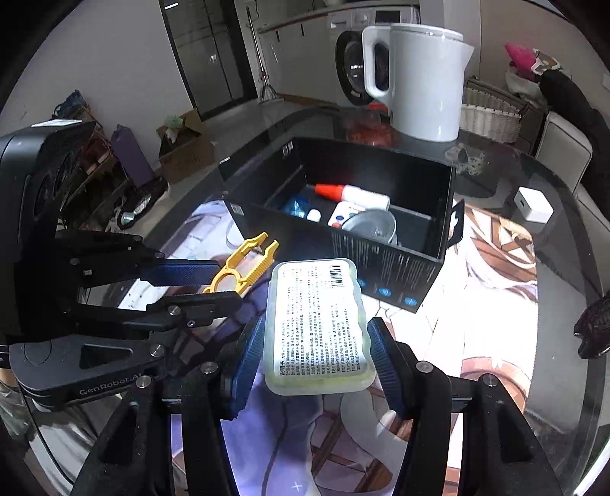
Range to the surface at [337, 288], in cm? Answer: The depth is 12.8 cm.
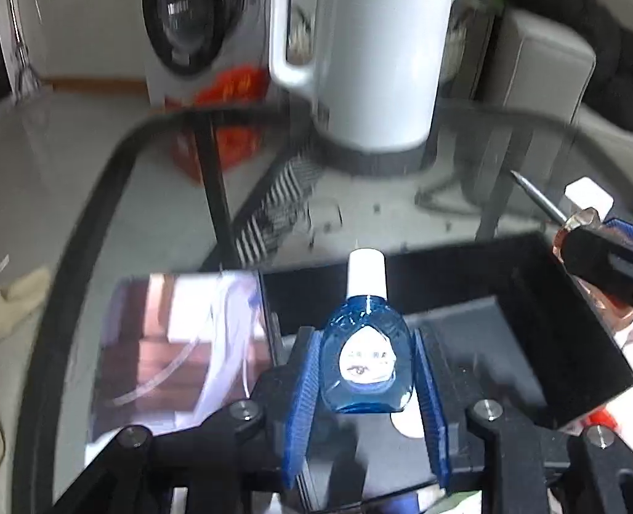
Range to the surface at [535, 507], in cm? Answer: The depth is 4.7 cm.
